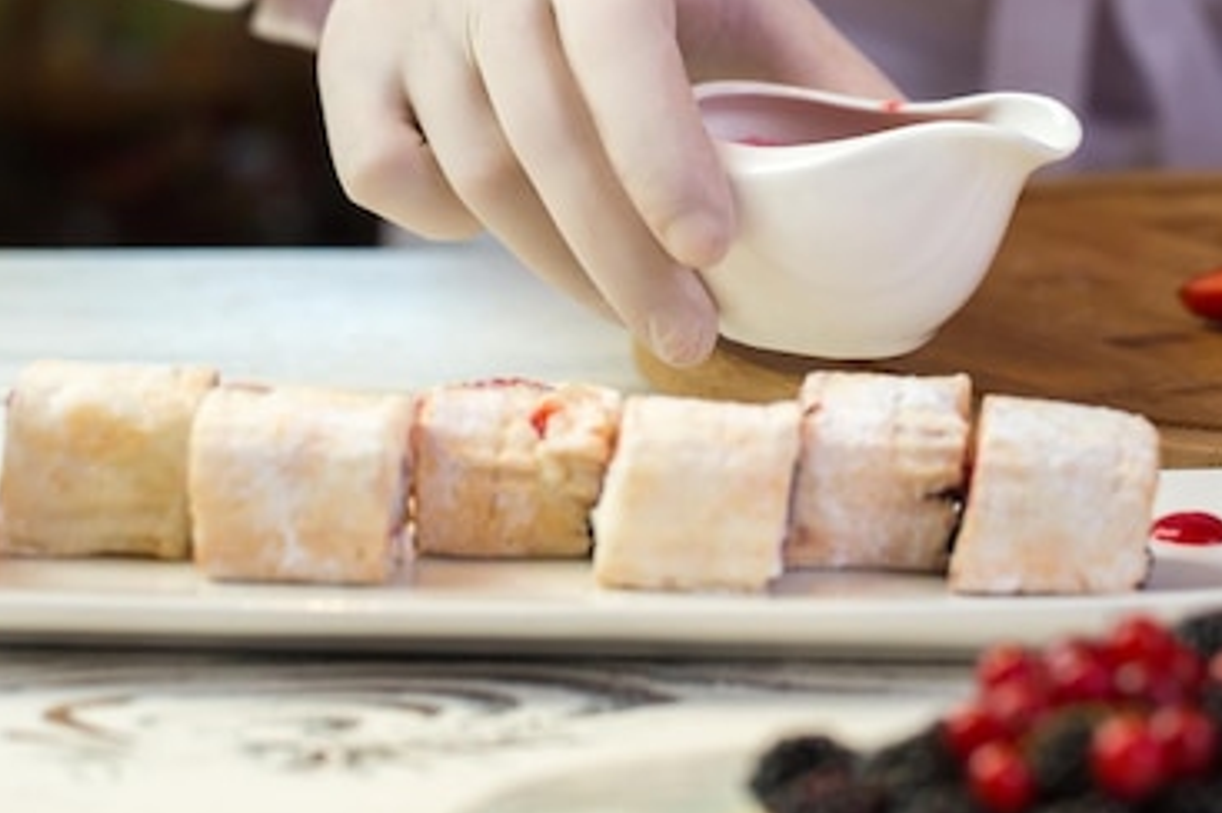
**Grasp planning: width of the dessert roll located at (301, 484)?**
1.6 in

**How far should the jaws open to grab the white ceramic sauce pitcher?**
2.2 in

